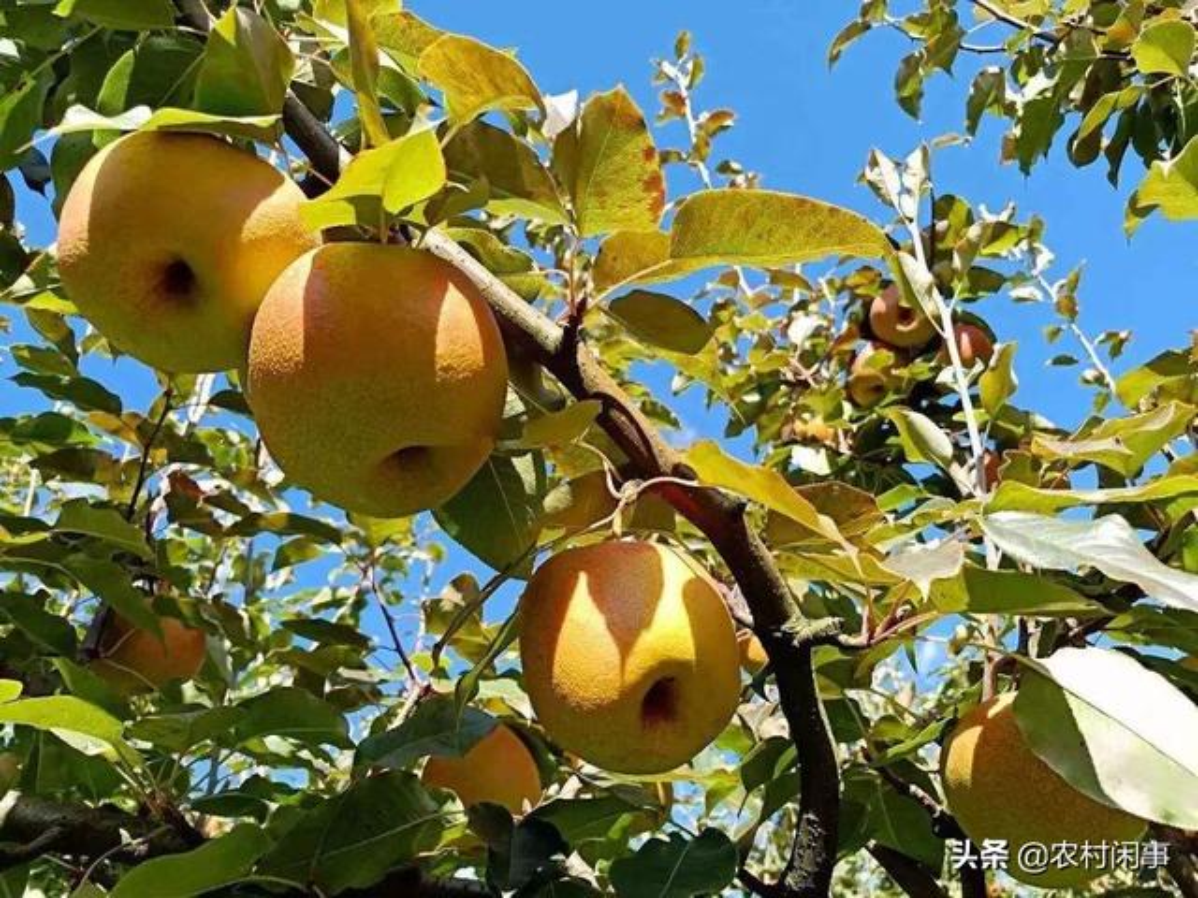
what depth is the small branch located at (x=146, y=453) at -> It's about 1027 millimetres away.
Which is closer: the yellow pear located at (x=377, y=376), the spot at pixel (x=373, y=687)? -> The yellow pear located at (x=377, y=376) sits closer.
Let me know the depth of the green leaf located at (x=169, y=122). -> It's about 552 millimetres away.
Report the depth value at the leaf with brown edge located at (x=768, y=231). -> That's 610 millimetres.
